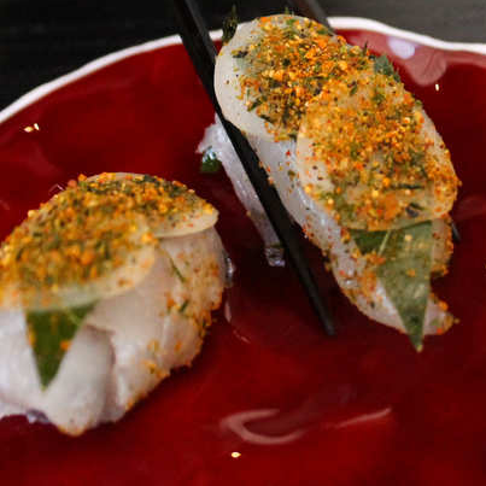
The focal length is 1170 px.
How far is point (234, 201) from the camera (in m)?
0.239
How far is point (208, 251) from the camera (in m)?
0.216
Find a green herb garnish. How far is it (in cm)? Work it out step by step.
Location: (403, 270)
Edges: (392, 230), (422, 345)
Size in the image = sqrt((422 - 392)^2 + (345 - 230)^2) = 119 px
Physical size: about 2.0 cm
Distance = focal length * physical size / size in the image = 1170 * 2.0 / 119 = 19.7 cm
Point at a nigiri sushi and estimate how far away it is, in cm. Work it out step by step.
Location: (344, 162)
Edges: (252, 22), (448, 326)
Size in the image = sqrt((448 - 252)^2 + (326 - 22)^2) = 362 px
Physical size: about 6.4 cm
Distance = focal length * physical size / size in the image = 1170 * 6.4 / 362 = 20.7 cm
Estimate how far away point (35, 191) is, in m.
0.245
